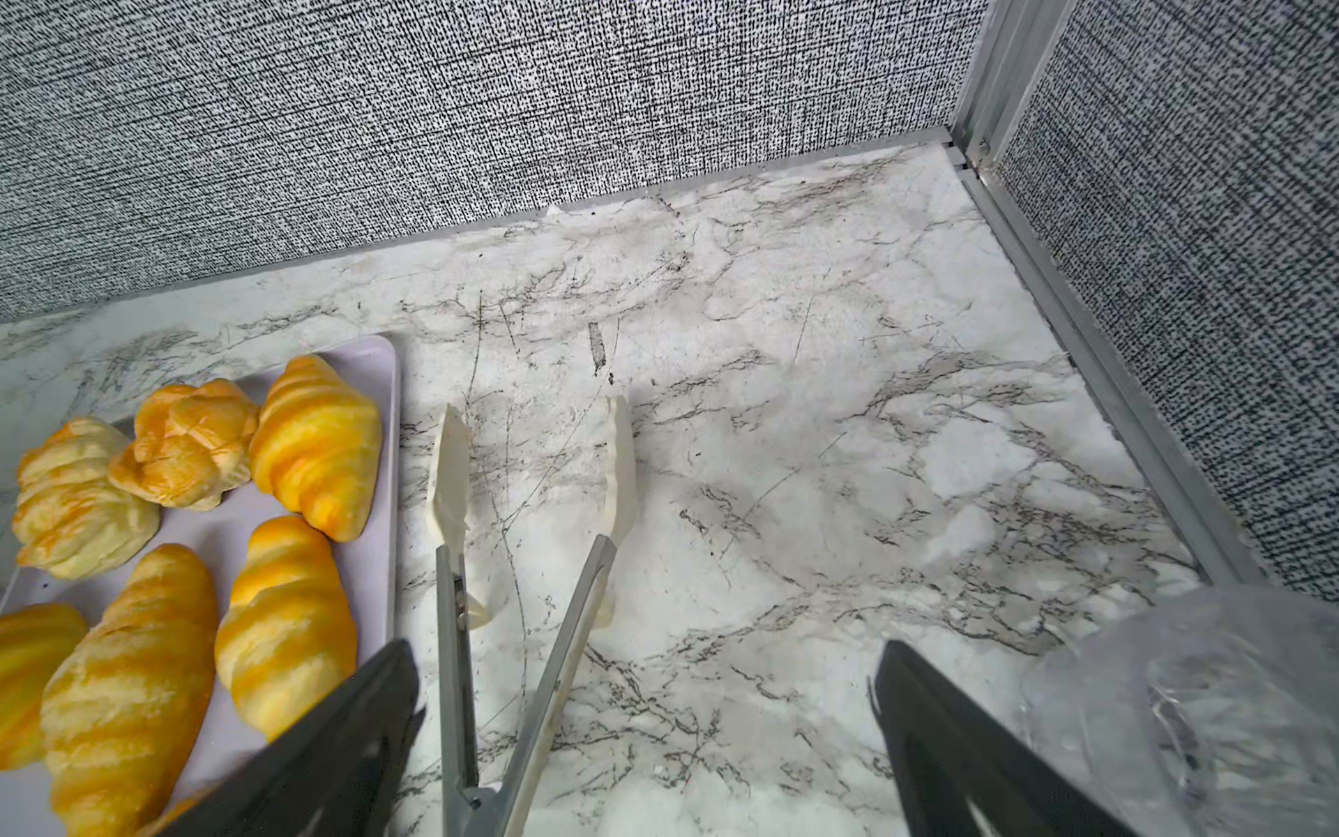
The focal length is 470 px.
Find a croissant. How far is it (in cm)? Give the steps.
Location: (318, 437)
Edge pixels: (264, 406), (375, 482)
Apparent span = sqrt((375 - 264)^2 + (482 - 406)^2) = 135 px
True span: about 8.2 cm
Distance from the camera = focal length * true span / apparent span = 470 * 8.2 / 135 = 28.5 cm
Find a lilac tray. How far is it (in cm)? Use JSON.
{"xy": [216, 530], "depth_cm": 31.5}
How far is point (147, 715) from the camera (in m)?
0.236
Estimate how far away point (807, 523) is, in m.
0.257
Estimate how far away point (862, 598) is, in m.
0.235
